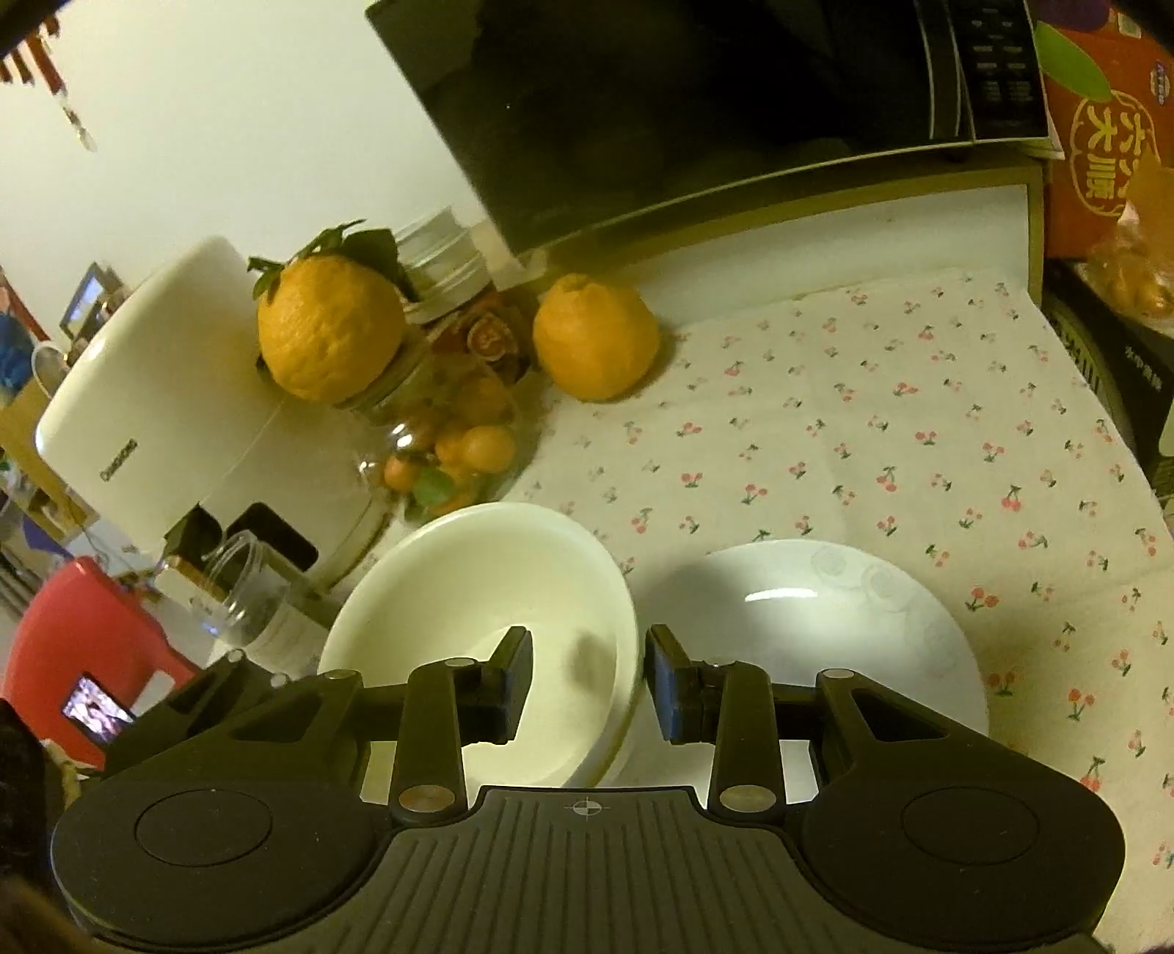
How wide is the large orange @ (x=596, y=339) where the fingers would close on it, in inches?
3.6 inches
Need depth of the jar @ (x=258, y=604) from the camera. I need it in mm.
282 millimetres
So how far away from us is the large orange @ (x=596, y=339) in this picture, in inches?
14.5 inches
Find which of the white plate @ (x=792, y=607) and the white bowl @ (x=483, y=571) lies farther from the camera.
the white plate
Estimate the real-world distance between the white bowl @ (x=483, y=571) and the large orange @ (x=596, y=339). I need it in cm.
24.7 centimetres
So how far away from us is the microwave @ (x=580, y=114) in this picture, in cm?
29.0 centimetres
